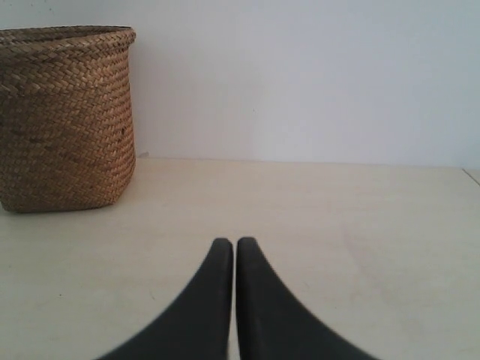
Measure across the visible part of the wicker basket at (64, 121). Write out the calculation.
True span ≈ 30.1 cm
Edge pixels: (67, 26), (67, 211)
Apparent span = 211 − 26 = 185 px
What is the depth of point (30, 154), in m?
0.48
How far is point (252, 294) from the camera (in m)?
0.08
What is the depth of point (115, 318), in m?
0.36
